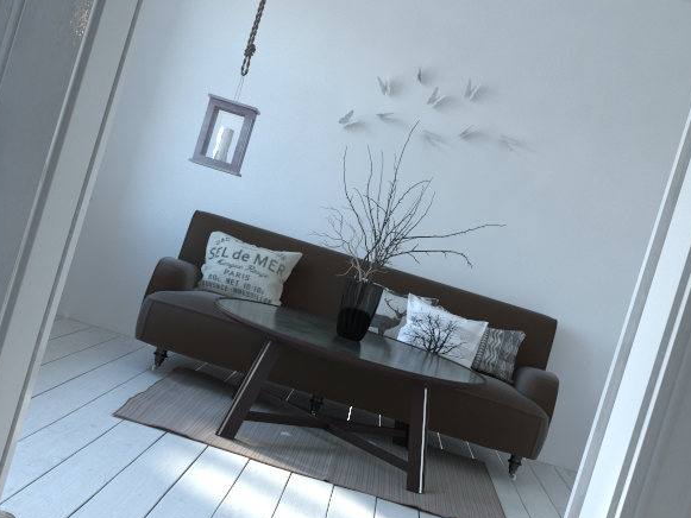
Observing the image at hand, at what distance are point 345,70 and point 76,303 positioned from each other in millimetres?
2074

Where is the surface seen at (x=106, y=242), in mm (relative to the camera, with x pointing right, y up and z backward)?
(-1392, 94, -6204)

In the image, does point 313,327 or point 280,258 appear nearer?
point 313,327

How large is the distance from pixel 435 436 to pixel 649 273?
367 centimetres

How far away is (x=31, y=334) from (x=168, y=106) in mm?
3981

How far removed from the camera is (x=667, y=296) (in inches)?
85.7

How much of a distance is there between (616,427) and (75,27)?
1396mm

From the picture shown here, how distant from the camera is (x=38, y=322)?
93.5 inches

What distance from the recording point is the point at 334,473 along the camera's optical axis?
4.35 meters

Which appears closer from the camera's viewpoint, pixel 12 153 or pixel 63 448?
pixel 12 153

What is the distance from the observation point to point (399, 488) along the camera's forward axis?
4.41 metres

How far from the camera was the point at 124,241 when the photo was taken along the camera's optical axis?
6199 mm

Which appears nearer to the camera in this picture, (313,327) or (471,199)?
(313,327)

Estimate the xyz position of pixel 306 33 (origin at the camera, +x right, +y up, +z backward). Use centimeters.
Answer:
(-23, 131, -613)

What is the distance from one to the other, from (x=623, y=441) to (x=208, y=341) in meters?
3.26

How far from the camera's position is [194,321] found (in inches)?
205

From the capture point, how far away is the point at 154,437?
4.09m

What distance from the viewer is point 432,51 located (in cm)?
610

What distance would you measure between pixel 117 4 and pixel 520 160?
4134mm

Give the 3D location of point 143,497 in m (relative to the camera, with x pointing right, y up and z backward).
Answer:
(-0.63, -0.75, -3.32)

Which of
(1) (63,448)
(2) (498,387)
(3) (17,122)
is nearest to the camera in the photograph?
(3) (17,122)

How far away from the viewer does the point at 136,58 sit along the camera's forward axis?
617 centimetres

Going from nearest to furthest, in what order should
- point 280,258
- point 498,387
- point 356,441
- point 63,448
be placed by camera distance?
point 63,448, point 356,441, point 498,387, point 280,258
